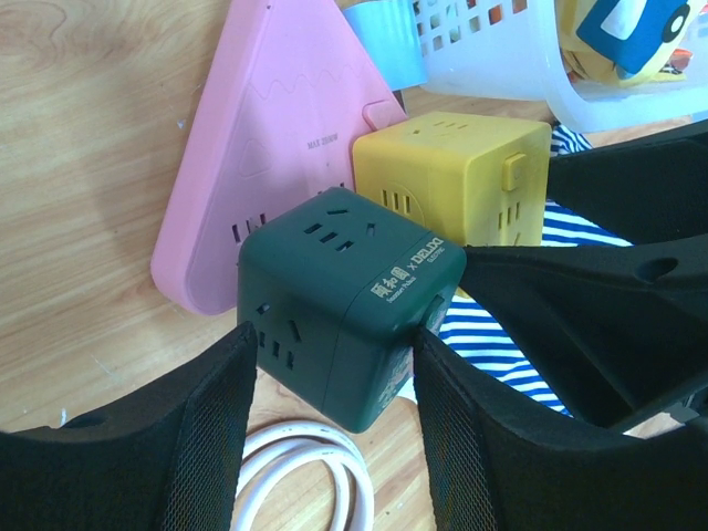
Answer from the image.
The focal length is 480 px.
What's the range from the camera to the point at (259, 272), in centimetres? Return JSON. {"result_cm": 14.1}
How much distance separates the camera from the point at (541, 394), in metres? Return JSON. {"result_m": 0.348}
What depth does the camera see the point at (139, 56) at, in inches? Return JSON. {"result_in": 7.3}
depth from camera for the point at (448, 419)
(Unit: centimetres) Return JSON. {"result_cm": 9.6}
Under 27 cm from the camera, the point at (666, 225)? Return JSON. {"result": true}
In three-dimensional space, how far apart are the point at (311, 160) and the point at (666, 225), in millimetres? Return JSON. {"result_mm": 141}
